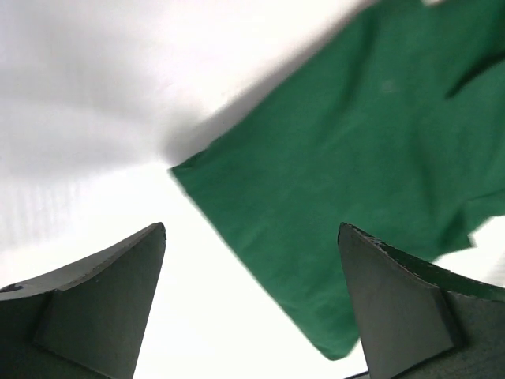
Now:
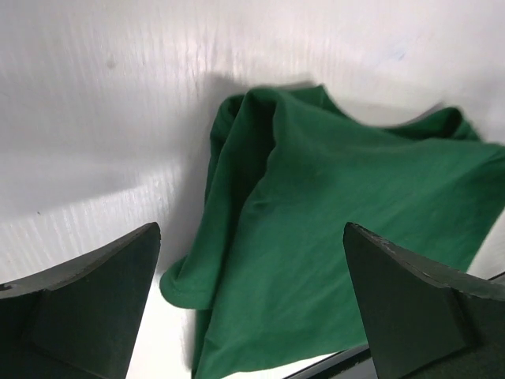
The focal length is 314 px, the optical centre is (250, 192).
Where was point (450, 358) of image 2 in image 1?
on the gripper
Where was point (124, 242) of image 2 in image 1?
on the gripper
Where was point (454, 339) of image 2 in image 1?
on the gripper
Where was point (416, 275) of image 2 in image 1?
on the gripper
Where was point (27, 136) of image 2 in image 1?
[170, 159]
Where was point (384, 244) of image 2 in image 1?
on the gripper
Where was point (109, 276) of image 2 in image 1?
on the gripper
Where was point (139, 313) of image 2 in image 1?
on the gripper
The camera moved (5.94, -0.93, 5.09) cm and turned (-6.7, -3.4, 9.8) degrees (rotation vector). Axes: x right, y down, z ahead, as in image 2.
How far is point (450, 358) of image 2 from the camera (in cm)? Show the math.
Same point in image 1: it moves with the camera, so can't triangulate
Depth by eye ≈ 7.0 cm
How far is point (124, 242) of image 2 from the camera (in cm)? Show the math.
Same point in image 1: it moves with the camera, so can't triangulate
Depth by eye ≈ 11.7 cm
